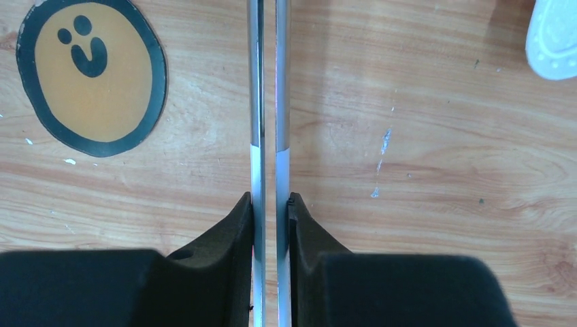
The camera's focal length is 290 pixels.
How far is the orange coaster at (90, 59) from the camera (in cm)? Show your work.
True size ≈ 8.4 cm
Edge pixels: (21, 78), (166, 78)
Size in pixels = 166 - 21 = 145 px
Depth = focal length · true size / size in pixels = 290 · 8.4 / 145 = 16.8 cm
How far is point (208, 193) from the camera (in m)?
0.183
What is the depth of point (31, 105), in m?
0.168
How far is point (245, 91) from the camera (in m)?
0.163
